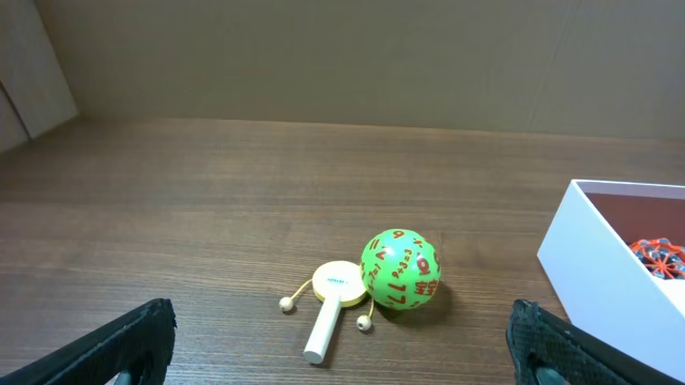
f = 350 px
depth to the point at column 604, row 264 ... 0.248 m
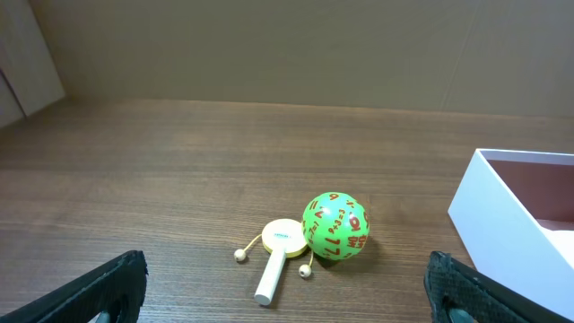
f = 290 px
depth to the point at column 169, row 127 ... 0.534 m
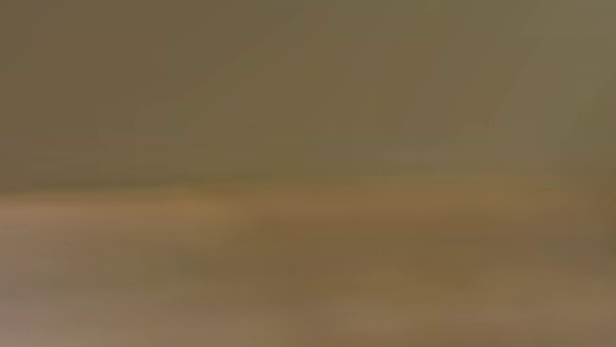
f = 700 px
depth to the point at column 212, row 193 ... 0.669 m
